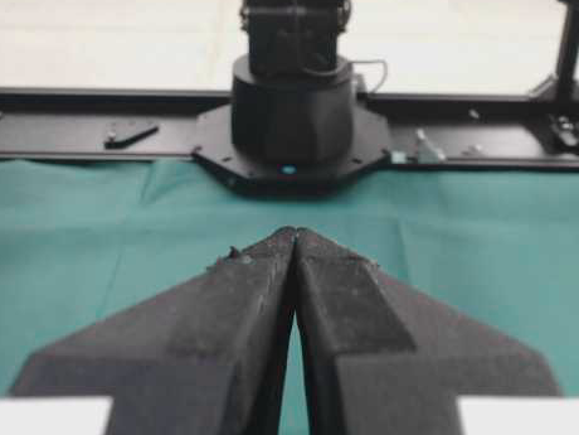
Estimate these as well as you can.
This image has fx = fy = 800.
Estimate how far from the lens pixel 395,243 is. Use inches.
About 24.0 in
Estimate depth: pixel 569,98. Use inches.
About 33.6 in
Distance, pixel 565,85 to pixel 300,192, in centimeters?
About 36.7 cm
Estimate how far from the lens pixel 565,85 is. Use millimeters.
About 855 mm
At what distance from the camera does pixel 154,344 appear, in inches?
About 2.6 in
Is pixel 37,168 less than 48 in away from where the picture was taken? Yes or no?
Yes
